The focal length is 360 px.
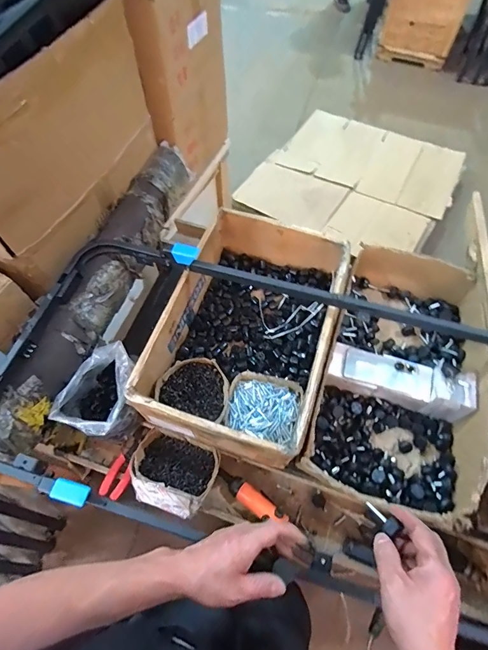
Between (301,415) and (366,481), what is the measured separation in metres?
0.215

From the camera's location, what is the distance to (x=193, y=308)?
911 millimetres

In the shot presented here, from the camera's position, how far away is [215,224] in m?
0.894

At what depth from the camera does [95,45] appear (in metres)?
0.674

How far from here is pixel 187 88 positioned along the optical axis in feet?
3.140

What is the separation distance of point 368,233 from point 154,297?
120.8 cm

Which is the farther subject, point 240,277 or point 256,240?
point 256,240

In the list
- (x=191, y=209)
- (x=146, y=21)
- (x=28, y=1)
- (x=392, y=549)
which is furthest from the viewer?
(x=191, y=209)

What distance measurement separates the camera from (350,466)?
0.756 metres

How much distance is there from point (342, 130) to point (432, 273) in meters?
1.673

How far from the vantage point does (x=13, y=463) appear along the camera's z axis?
59.2 cm

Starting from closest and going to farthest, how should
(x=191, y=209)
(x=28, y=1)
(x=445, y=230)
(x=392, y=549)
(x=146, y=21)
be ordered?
(x=392, y=549)
(x=28, y=1)
(x=146, y=21)
(x=191, y=209)
(x=445, y=230)

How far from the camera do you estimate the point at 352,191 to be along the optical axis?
196.5 centimetres

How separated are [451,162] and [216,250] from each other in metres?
1.798

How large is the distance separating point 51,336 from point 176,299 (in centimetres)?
25.4

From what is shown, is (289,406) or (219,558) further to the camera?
(289,406)

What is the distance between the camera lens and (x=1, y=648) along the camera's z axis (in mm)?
359

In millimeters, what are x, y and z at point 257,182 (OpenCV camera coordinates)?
(76, -778, 1973)

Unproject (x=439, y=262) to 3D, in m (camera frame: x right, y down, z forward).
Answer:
(0.476, -0.151, 0.876)

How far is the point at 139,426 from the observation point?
2.744 feet

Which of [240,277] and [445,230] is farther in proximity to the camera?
[445,230]

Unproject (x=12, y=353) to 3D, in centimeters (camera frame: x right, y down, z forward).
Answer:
(-43.0, 5.2, 68.2)

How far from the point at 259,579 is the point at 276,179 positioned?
191.4cm
